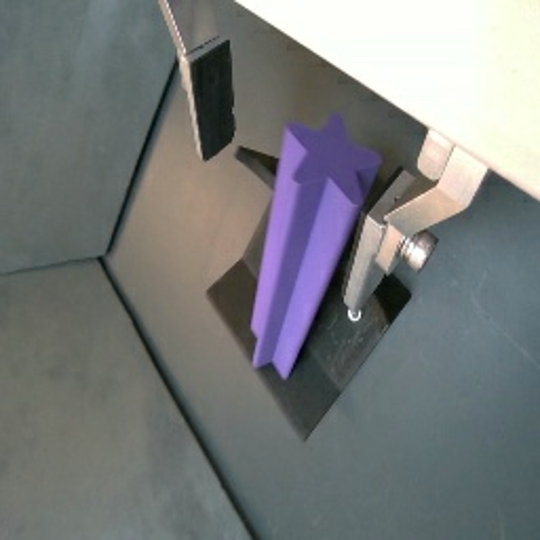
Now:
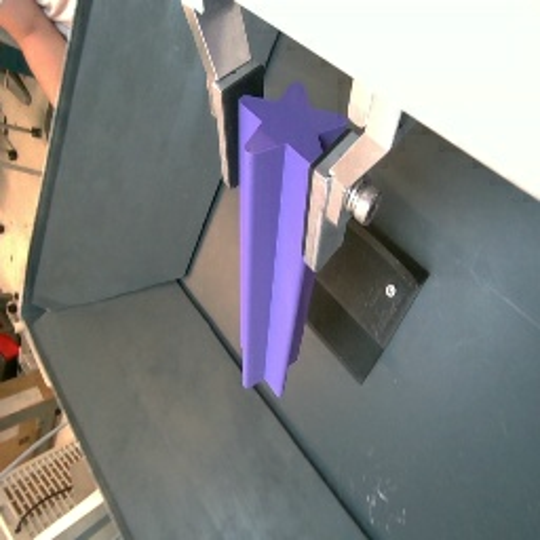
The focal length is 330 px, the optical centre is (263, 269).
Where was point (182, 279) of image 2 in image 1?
[105, 257]
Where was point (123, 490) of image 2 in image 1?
out of view
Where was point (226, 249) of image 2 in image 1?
[155, 226]
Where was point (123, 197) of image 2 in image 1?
[16, 141]
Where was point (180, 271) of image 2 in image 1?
[100, 246]
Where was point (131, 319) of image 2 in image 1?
[35, 302]
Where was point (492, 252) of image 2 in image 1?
[508, 276]
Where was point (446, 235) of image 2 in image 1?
[440, 241]
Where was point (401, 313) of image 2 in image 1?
[368, 346]
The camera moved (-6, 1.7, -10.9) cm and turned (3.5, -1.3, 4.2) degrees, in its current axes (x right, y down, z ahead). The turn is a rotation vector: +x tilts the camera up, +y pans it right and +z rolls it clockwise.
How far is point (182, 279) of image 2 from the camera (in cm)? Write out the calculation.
In image 1: (105, 257)
Lens distortion: small
Without the rotation = (105, 257) rotated by (-3.5, 1.3, -4.2) degrees = (114, 288)
Disparity in x = 114 - 182 = -68 px
Pixels from centre = 114 - 263 = -149 px
Depth = (focal length * move right - pixels from centre * move ahead) / disparity = (330 * (-6) - (-149) * (-10.9)) / (-68) = (-1980 - 1624.1) / (-68) = -3604.1 / (-68) = 53.0 cm
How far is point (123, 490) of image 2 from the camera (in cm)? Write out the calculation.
In image 1: out of view, so can't triangulate
Estimated depth ≈ 40.9 cm
